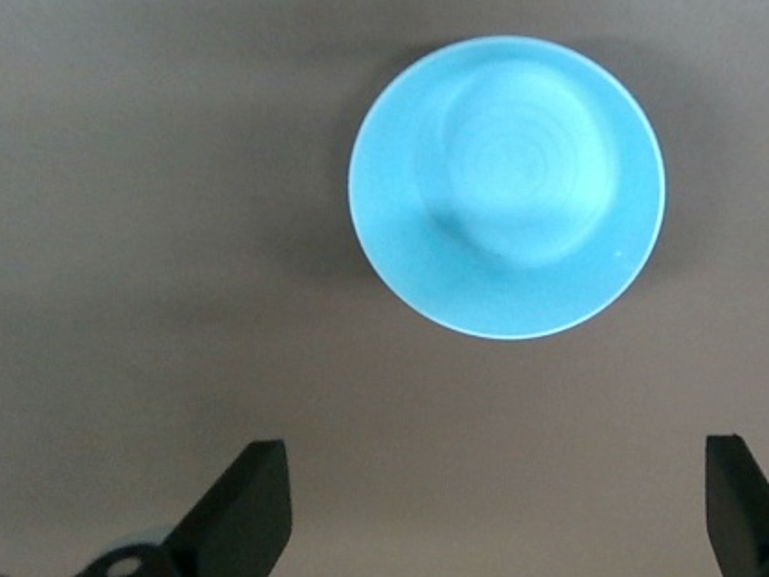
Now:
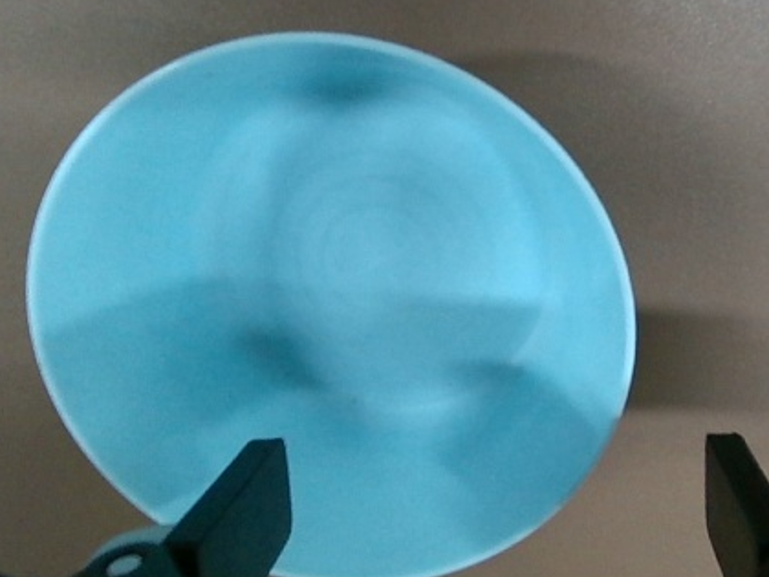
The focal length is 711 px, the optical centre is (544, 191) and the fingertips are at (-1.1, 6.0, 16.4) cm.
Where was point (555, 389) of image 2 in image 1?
[611, 249]
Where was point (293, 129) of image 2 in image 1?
[460, 91]
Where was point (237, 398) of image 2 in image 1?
[439, 257]
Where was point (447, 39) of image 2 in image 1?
[551, 31]
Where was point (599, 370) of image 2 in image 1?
[637, 238]
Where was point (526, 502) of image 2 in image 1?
[593, 300]
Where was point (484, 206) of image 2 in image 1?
[573, 136]
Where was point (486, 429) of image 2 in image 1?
[573, 271]
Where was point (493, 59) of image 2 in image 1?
[575, 41]
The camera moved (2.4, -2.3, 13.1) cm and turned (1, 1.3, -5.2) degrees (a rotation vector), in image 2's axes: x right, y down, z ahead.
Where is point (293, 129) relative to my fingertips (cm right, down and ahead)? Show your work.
Match in image 1: (460, 91)
Lens distortion: small
With the camera's turn undone = (460, 91) rotated by (-1, -1.3, 5.2) degrees = (453, 95)
Disparity in x = 453 - 293 = 160 px
Pixels from centre = 453 - 544 = -91 px
Depth = (focal length * move right - pixels from centre * move ahead) / disparity = (711 * 2.4 - (-91) * 13.1) / 160 = (1706.4 - (-1192.1)) / 160 = 2898.5 / 160 = 18.1 cm
Right of the camera = (x - centre x) * depth / focal length = (293 - 544) * 18.1 / 711 = -6.4 cm
Down from the camera = (y - centre y) * depth / focal length = (129 - 191) * 18.1 / 711 = -1.6 cm
Offset = (right, down, depth) - fingertips = (-6.4, -1.6, 18.1) - (-1.1, 6.0, 16.4) = (-5.3, -7.6, 1.7) cm
Between the fingers? no
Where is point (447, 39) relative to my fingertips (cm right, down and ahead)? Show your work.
Match in image 1: (551, 31)
Lens distortion: small
With the camera's turn undone = (551, 31) rotated by (-1, -1.3, 5.2) degrees = (549, 45)
Disparity in x = 549 - 447 = 102 px
Pixels from centre = 549 - 544 = 5 px
Depth = (focal length * move right - pixels from centre * move ahead) / disparity = (711 * 2.4 - 5 * 13.1) / 102 = (1706.4 - 65.5) / 102 = 1640.9 / 102 = 16.1 cm
Right of the camera = (x - centre x) * depth / focal length = (447 - 544) * 16.1 / 711 = -2.2 cm
Down from the camera = (y - centre y) * depth / focal length = (39 - 191) * 16.1 / 711 = -3.4 cm
Offset = (right, down, depth) - fingertips = (-2.2, -3.4, 16.1) - (-1.1, 6.0, 16.4) = (-1.1, -9.4, -0.3) cm
Between the fingers? no
